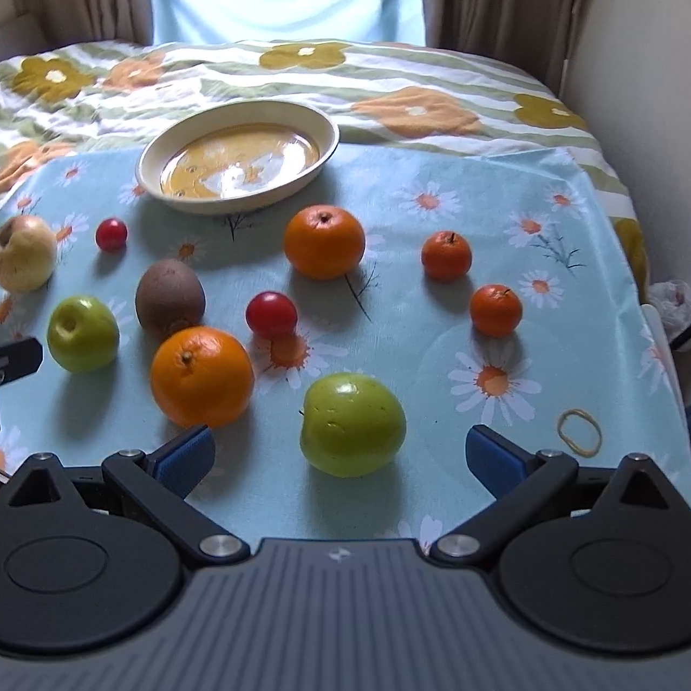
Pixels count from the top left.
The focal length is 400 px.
Does the larger green apple at (352, 431) measure less than 3 cm from side to side?
Answer:
no
How wide is the glossy red tomato at (271, 314) from the gripper's point of view? Reply in plain English.
Answer:
I'd say 3.2 cm.
Estimate how far from the lens the larger green apple at (352, 431) is. Reply in plain English.
Answer:
18.3 cm, roughly.
Where along the depth axis is the white bowl at (307, 121), counting from the camera? Reply in plain English.
Answer:
About 38.4 cm.
Give me the range from the camera to the glossy red tomato at (271, 314). Reply in plain English.
Answer:
Roughly 24.9 cm.
Where along the depth axis is the orange at (202, 377), counting from the camera? Reply in plain English.
Answer:
19.9 cm.
